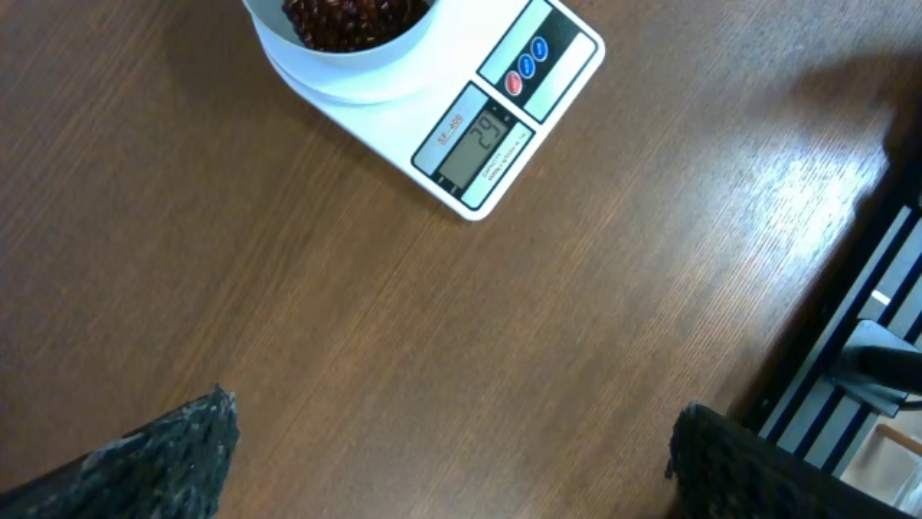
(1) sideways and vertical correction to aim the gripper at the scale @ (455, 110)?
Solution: left: 0.4 centimetres, up: 2.5 centimetres
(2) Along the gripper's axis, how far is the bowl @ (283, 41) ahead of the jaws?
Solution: 19.9 centimetres
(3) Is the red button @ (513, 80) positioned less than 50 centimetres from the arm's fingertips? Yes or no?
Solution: yes
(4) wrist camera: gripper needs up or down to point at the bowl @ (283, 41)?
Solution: up
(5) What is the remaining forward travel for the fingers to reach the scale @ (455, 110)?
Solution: 24.9 centimetres
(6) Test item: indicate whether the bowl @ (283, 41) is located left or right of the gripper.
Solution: left
